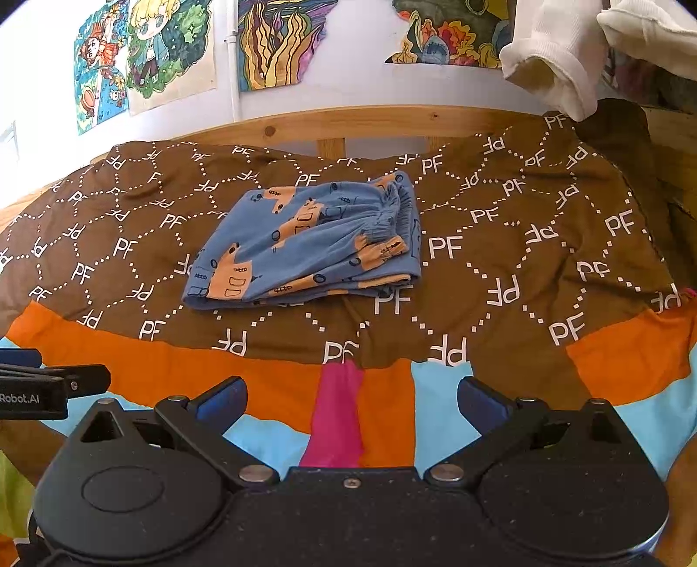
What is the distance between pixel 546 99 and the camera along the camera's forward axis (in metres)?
0.32

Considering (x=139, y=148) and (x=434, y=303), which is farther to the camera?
(x=139, y=148)

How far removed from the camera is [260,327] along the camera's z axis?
0.28 m

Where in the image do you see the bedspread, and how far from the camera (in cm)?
(523, 244), 26.3 cm

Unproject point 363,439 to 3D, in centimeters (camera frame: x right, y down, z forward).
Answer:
(0.6, 8.1, 17.8)

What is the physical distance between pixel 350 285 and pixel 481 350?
11.8 cm

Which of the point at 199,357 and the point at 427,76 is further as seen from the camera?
the point at 427,76

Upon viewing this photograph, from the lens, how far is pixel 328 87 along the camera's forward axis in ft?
1.67

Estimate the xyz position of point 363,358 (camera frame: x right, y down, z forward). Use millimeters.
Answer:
(8, 45, 252)

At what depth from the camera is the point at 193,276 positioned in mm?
284

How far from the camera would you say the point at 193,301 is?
0.28 m

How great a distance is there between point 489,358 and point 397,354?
72 mm

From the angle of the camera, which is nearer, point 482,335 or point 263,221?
point 482,335

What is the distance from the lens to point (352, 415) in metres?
0.20

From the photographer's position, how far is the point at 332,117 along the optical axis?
48.6 cm

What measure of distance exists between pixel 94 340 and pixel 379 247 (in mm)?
317

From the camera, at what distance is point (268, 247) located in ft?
1.03

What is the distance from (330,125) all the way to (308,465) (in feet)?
1.67
